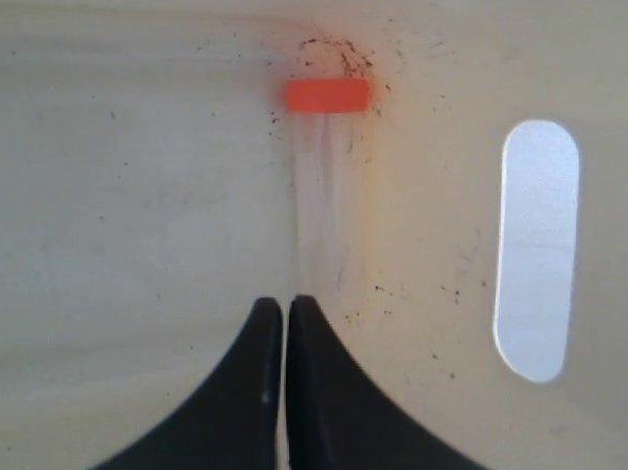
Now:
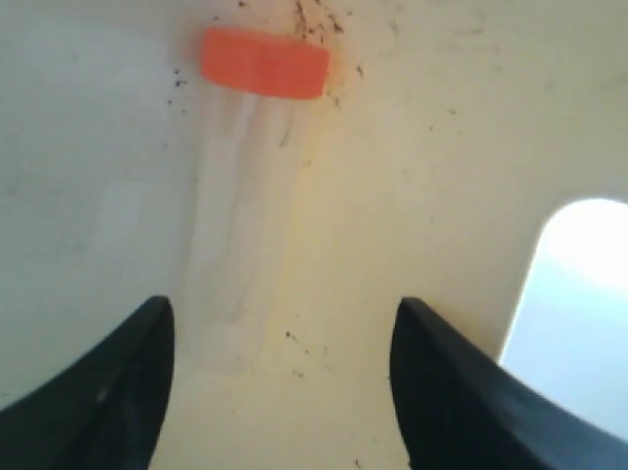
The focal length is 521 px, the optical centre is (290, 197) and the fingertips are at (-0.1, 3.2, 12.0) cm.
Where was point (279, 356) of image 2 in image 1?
[373, 305]
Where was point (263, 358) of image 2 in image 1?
[362, 310]
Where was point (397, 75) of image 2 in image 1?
[408, 83]
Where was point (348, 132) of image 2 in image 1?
[389, 130]
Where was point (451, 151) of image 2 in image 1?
[448, 121]
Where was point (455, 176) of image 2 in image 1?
[453, 135]
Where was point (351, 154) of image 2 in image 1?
[393, 143]
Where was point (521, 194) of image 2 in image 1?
[488, 132]
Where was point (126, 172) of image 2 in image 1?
[248, 183]
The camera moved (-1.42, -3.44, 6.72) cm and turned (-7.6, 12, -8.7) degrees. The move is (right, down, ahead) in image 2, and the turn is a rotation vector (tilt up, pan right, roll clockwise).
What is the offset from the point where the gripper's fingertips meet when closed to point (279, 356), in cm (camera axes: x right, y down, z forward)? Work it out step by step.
Same point in image 1: (373, 305)
Lens distortion: small
Corrected for the turn = (373, 305) rotated by (7.6, -12, 8.7) degrees = (251, 237)
Parallax in y = 237 - 356 = -119 px
Pixels from centre = 237 - 197 = 40 px
Depth = (focal length * move down - pixels from centre * move ahead) / parallax = (521 * (-3.44) - 40 * 6.72) / (-119) = (-1792.24 - 268.8) / (-119) = -2061.04 / (-119) = 17.3 cm
Right of the camera = (x - centre x) * depth / focal length = (279 - 290) * 17.3 / 521 = -0.4 cm
Down from the camera = (y - centre y) * depth / focal length = (356 - 197) * 17.3 / 521 = 5.3 cm
Offset = (right, down, depth) - fingertips = (-0.4, 5.3, 17.3) - (-0.1, 3.2, 12.0) = (-0.3, 2.1, 5.3) cm
Would closing now pinch that exact spot? no
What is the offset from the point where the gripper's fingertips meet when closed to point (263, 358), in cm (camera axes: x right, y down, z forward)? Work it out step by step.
Same point in image 1: (362, 310)
Lens distortion: small
Corrected for the turn = (362, 310) rotated by (7.6, -12, 8.7) degrees = (240, 240)
Parallax in y = 240 - 358 = -118 px
Pixels from centre = 240 - 197 = 43 px
Depth = (focal length * move down - pixels from centre * move ahead) / parallax = (521 * (-3.44) - 43 * 6.72) / (-118) = (-1792.24 - 288.96) / (-118) = -2081.2 / (-118) = 17.6 cm
Right of the camera = (x - centre x) * depth / focal length = (263 - 290) * 17.6 / 521 = -0.9 cm
Down from the camera = (y - centre y) * depth / focal length = (358 - 197) * 17.6 / 521 = 5.4 cm
Offset = (right, down, depth) - fingertips = (-0.9, 5.4, 17.6) - (-0.1, 3.2, 12.0) = (-0.8, 2.2, 5.6) cm
Would closing now pinch that exact spot? no
